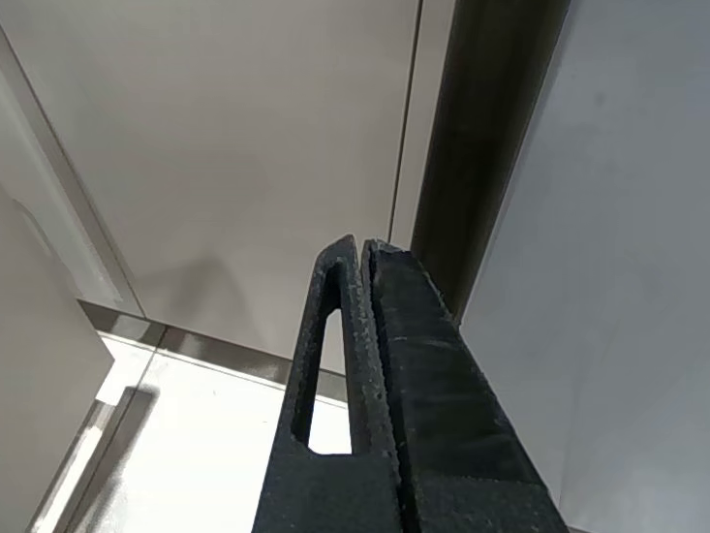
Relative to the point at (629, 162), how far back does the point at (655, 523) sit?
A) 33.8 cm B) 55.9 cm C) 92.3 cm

A)

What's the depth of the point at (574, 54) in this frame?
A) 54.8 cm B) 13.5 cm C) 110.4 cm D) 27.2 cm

D)

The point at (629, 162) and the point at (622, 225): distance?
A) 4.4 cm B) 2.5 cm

A)

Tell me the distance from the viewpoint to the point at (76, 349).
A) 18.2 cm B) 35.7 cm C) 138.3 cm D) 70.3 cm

D)

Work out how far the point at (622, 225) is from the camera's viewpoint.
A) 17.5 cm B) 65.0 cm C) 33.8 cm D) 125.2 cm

C)

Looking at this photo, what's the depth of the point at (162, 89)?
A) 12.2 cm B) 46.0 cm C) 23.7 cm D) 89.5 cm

B)

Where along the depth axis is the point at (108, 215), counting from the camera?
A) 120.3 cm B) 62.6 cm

B)

